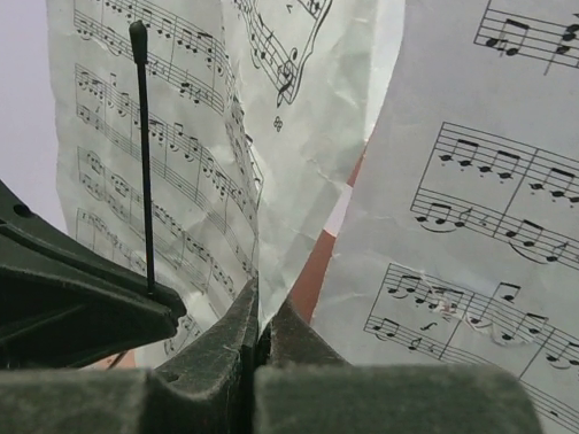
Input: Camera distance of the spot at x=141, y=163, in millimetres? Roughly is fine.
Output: 207
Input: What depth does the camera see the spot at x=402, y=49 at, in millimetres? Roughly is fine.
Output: 102
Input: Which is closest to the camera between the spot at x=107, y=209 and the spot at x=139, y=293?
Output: spot at x=139, y=293
